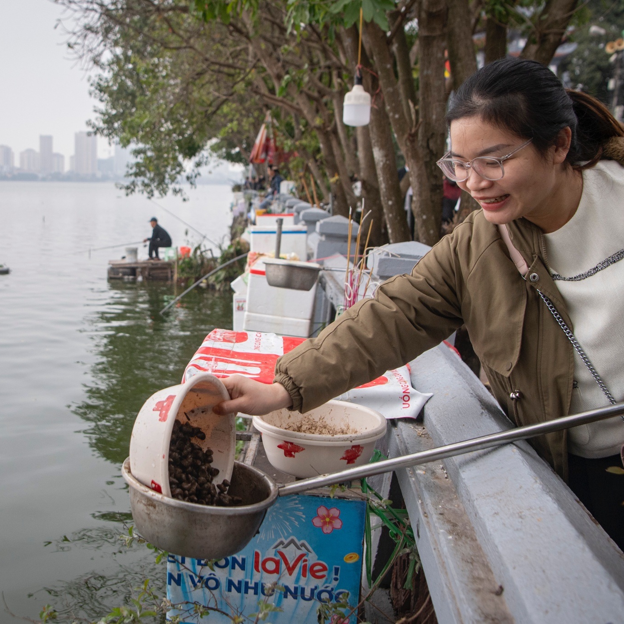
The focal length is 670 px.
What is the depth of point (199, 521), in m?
1.712
